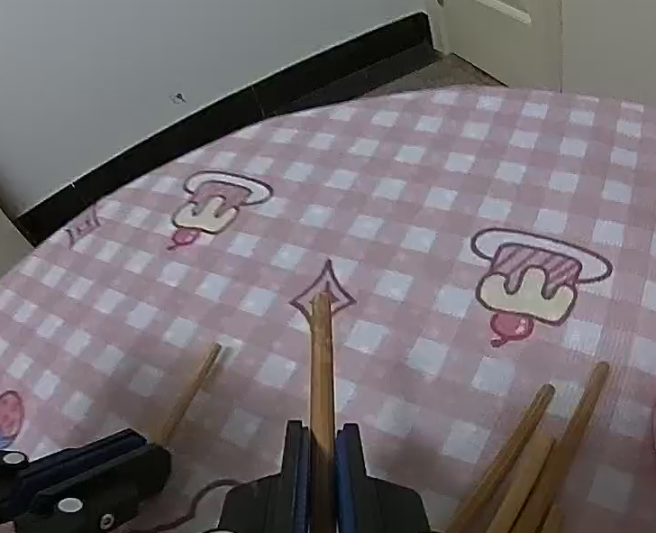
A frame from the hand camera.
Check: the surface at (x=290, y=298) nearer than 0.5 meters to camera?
yes
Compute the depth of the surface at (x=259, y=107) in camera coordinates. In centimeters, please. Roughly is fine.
I'd say 158 centimeters.
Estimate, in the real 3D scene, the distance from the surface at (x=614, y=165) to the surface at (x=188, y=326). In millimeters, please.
Just about 193 millimeters.
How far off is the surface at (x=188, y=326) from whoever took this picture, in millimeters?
Around 218 millimeters.
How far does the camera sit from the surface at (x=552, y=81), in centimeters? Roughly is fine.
Approximately 51 centimeters.
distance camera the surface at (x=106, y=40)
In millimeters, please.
I'd say 1272 millimeters.
